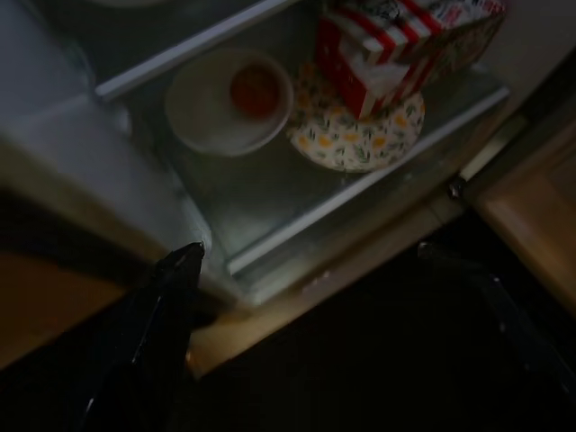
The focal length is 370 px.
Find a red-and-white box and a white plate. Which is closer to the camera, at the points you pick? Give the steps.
Red-and-white box: at (386, 45), depth ≈ 37.5 cm
White plate: at (229, 103), depth ≈ 45.7 cm
Compare the depths: 37.5 < 45.7
Answer: red-and-white box
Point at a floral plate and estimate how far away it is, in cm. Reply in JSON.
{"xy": [360, 135], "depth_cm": 46.6}
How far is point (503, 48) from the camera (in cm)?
46.1
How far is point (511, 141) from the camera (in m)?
0.539
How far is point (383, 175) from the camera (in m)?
0.449
